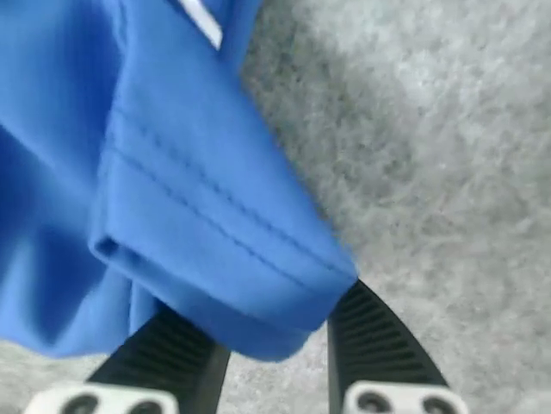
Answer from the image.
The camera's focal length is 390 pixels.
The camera is separated from the spot at (430, 341) by 15.4cm.
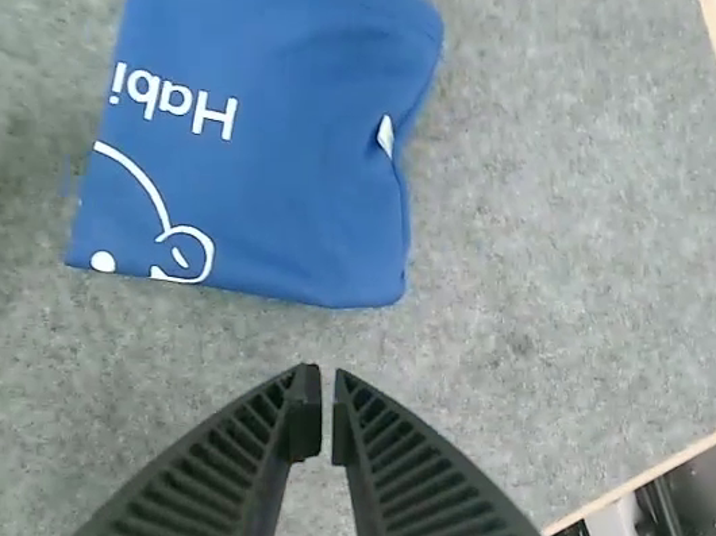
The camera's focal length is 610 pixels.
The camera is separated from the blue shirt at (258, 134) by 28.5cm.
